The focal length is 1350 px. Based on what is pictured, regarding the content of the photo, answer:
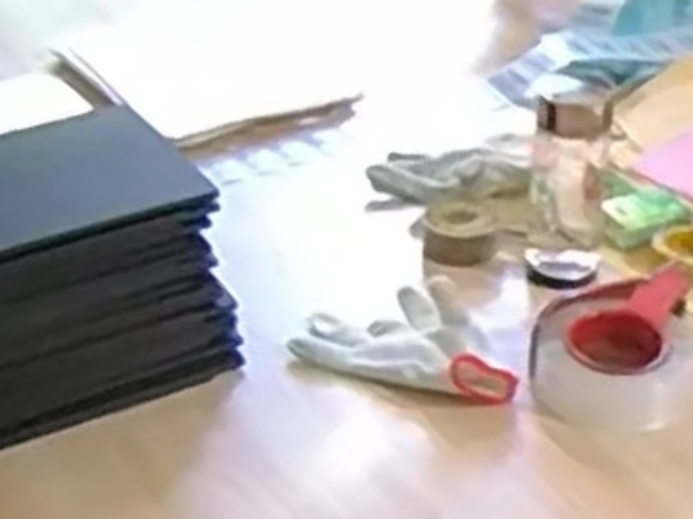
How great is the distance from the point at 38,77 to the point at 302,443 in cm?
83.2

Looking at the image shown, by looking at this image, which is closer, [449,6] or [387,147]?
[387,147]

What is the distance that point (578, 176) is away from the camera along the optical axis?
1.226 meters

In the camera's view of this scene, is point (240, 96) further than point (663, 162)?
Yes

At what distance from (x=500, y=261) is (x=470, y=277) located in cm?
3.3

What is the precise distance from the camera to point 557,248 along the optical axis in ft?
4.236

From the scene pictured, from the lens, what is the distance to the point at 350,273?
1.314 meters

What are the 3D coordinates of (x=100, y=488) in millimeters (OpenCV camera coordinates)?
(-196, 182, 1058)

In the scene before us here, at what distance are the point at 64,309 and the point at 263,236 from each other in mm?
318

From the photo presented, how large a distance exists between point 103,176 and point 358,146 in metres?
0.394

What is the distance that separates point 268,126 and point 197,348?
1.548 feet

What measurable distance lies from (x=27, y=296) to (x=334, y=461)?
0.922 ft

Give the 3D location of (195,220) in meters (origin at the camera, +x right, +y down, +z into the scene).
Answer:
(-0.126, -0.033, 1.129)

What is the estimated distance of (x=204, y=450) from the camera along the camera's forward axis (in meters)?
1.106

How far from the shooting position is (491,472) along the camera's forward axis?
1.065 m

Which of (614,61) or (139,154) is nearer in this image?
(139,154)

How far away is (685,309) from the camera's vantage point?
1184mm

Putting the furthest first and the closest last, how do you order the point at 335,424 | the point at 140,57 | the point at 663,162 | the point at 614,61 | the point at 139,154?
the point at 140,57 > the point at 614,61 > the point at 663,162 > the point at 139,154 > the point at 335,424

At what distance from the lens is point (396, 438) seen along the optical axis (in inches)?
42.90

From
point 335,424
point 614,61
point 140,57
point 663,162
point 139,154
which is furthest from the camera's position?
point 140,57

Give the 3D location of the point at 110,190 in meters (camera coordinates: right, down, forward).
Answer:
(-0.216, -0.064, 1.228)

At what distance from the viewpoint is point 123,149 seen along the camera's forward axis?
1.244m

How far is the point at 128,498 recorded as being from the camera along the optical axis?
104.9cm
